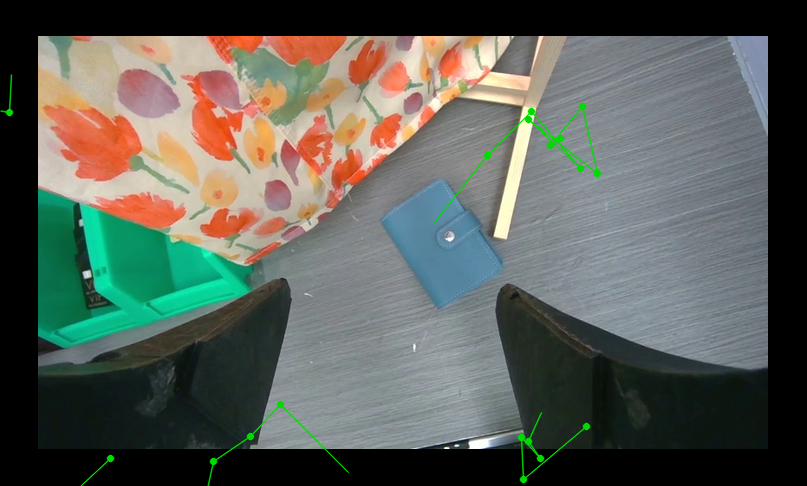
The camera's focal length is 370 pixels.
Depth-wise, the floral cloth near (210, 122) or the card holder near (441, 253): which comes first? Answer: I'd say the floral cloth.
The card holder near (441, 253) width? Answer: Around 7.6 cm, I'd say.
